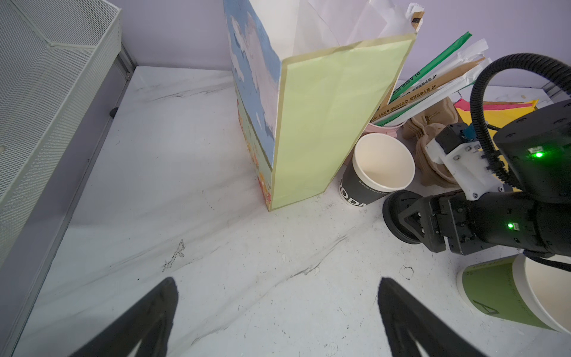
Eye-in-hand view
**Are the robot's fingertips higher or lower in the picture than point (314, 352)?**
higher

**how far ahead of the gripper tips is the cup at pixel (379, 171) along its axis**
roughly 23.7 centimeters

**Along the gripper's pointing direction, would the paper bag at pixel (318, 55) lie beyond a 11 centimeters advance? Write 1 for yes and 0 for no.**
0

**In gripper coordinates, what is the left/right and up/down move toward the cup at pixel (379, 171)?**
16.9 centimeters to the right, then 5.6 centimeters down

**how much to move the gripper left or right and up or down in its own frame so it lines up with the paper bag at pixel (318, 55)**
2.6 centimeters to the right, then 9.5 centimeters up

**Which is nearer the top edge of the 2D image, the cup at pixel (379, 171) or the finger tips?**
the cup at pixel (379, 171)

